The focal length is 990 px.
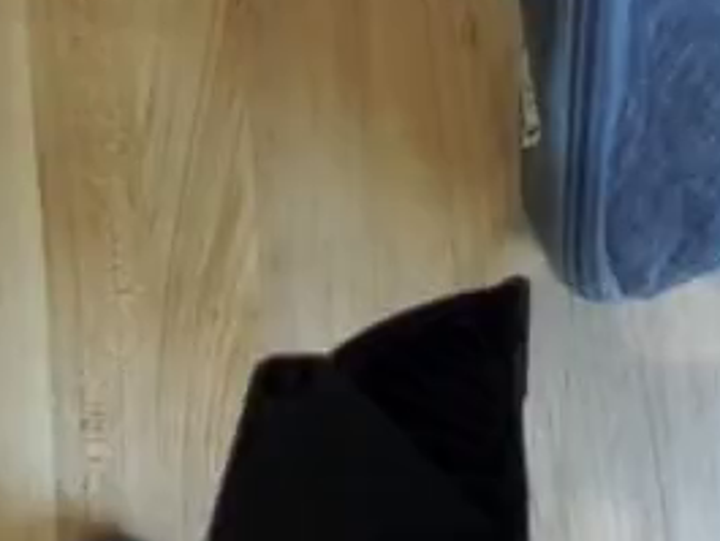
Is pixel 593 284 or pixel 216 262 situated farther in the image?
pixel 216 262

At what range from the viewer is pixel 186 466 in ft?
1.208

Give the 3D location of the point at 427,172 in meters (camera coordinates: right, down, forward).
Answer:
(0.022, -0.032, 0.323)

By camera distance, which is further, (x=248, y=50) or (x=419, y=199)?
(x=248, y=50)

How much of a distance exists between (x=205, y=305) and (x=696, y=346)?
173 mm

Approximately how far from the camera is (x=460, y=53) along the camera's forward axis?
0.317 m

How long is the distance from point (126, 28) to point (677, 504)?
0.832 feet

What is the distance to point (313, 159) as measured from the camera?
0.342 metres

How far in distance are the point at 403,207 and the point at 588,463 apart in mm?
102

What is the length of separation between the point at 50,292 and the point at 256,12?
13.2 centimetres

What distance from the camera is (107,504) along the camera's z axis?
0.384 meters

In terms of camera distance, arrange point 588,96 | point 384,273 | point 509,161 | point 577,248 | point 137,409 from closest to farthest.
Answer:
point 588,96
point 577,248
point 509,161
point 384,273
point 137,409

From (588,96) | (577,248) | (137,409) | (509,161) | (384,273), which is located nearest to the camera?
(588,96)

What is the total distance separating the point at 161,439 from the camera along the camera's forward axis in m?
0.373

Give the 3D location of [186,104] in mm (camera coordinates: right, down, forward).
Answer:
(-60, -59, 365)

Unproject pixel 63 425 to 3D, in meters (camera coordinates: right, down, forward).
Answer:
(-0.107, 0.057, 0.393)

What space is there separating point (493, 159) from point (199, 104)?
112mm

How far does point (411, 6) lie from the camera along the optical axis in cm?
32.4

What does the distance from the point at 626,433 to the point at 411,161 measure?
0.111 m

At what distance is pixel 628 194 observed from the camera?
0.225m

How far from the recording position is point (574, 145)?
0.215m

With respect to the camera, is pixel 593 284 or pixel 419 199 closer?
pixel 593 284

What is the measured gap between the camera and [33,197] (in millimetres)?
397
